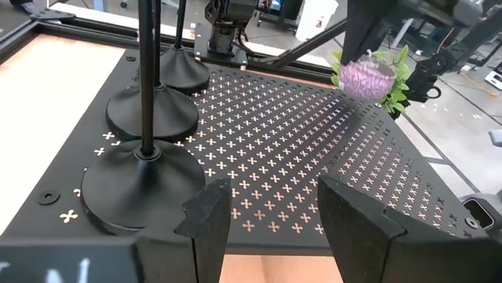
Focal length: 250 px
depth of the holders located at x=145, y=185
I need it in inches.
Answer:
about 5.3 inches
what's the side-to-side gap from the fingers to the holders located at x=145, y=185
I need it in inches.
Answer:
left by 2.6 inches
